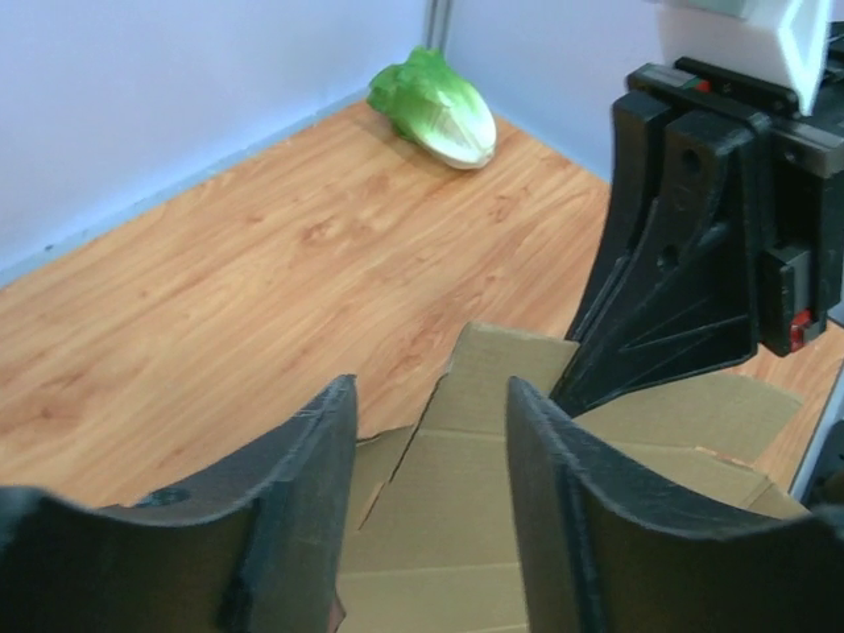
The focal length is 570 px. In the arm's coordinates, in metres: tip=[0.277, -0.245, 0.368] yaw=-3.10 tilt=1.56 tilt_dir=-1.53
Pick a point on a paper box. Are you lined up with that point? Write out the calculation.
Paper box: at (430, 574)
Going straight down, the gripper lands at: (401, 526)
Gap right in the image ≈ 0.017 m
Gap up in the image ≈ -0.007 m
Image right, in the arm's axes = (cos(yaw), sin(yaw)) = (cos(-3.10), sin(-3.10)) = (-0.999, -0.042)
Image up, in the arm's axes = (-sin(yaw), cos(yaw)) = (0.042, -0.999)
Move = gap right × image right + gap up × image up = 0.017 × (-0.999, -0.042) + (-0.007) × (0.042, -0.999) = (-0.017, 0.006) m
Goal = tip + move = (0.277, -0.245) + (-0.017, 0.006) = (0.260, -0.239) m
Length of the move = √((-0.017)² + 0.006²) = 0.018 m
Lined up (within 0.02 m)? 0.018 < 0.02, so yes
